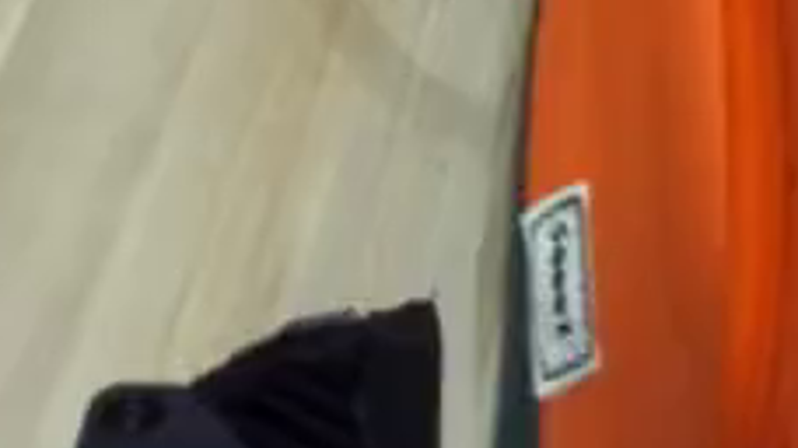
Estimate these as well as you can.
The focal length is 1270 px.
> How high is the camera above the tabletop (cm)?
26.3 centimetres
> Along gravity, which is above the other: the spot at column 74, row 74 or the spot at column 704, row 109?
the spot at column 704, row 109
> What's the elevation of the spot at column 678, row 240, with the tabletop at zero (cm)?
8.3 centimetres
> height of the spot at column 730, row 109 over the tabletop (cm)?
9.7 centimetres
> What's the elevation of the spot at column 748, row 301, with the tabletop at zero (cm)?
9.3 centimetres
